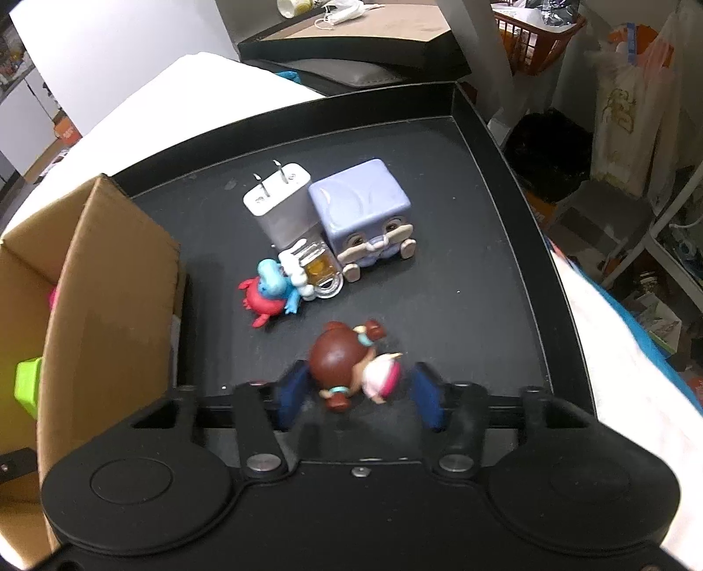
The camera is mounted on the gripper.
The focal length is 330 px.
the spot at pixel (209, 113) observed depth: 31.6 centimeters
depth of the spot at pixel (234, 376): 17.8 centimeters
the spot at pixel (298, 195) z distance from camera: 17.3 centimeters
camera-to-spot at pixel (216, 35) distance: 108.2 centimeters
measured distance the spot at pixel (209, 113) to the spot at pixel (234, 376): 31.3 centimeters
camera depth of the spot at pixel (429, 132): 23.7 centimeters
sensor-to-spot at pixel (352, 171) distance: 17.0 centimeters
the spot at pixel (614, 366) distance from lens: 14.4 centimeters
